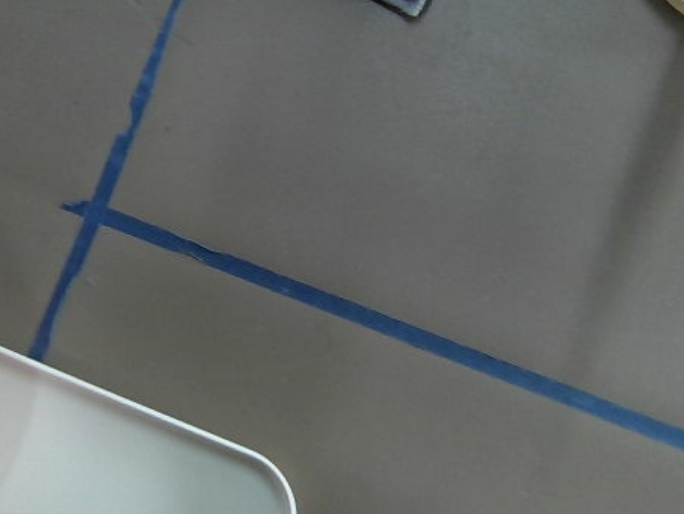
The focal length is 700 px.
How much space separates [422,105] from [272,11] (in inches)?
3.88

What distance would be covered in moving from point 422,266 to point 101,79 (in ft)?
0.677

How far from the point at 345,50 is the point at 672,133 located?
18.3cm

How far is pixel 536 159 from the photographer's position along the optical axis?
38.9cm

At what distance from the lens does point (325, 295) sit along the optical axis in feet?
1.244

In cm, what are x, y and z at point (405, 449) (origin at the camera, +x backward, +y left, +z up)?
(-37.2, -3.4, -10.3)

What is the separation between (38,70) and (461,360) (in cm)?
28.4

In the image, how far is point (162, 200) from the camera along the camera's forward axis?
0.381m

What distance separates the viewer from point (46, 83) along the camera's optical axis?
386 mm

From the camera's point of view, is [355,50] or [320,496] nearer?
[320,496]

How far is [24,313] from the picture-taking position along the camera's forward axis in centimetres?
37.2

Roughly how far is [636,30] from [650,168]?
0.076m

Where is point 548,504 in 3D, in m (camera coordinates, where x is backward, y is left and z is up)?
(-0.371, -0.108, -0.130)

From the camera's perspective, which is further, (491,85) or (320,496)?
(491,85)

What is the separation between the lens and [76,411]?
1.197ft

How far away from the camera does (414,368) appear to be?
376 millimetres

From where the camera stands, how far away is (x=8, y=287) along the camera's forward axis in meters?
0.374

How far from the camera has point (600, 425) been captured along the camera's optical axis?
1.234ft

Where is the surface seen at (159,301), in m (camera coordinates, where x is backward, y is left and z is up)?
(-0.376, 0.100, -0.024)

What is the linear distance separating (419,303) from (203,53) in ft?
0.600
